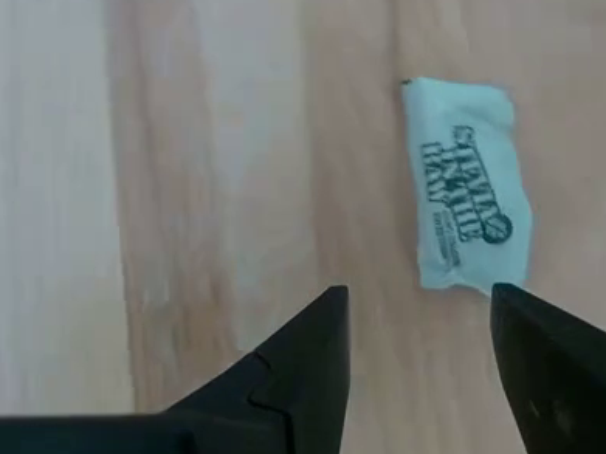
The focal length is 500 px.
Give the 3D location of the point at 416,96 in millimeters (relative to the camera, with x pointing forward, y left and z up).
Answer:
(130, -30, 35)

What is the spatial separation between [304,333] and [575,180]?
104 mm

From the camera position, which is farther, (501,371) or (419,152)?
(419,152)

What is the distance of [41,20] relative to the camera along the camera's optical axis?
4.98 inches

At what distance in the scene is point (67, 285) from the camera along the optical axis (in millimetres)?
128

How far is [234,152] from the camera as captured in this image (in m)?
0.131

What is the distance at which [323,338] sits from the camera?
3.12 inches

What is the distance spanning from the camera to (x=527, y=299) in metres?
0.090

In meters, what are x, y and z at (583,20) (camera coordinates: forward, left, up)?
(0.139, -0.085, 0.062)

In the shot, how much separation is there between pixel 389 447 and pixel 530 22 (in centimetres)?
12.7

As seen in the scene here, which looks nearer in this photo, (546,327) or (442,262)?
(546,327)

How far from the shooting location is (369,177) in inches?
5.27

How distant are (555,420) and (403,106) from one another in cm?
8.8

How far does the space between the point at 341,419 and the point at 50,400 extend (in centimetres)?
7.6

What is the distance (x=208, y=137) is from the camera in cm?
13.0

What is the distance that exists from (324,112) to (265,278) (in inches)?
1.81

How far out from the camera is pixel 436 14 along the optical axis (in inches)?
5.32

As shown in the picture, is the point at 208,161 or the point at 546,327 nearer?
the point at 546,327

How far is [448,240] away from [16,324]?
107mm

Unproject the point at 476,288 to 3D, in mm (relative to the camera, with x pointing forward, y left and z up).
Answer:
(137, -49, -17)

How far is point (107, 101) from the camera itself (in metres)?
0.128
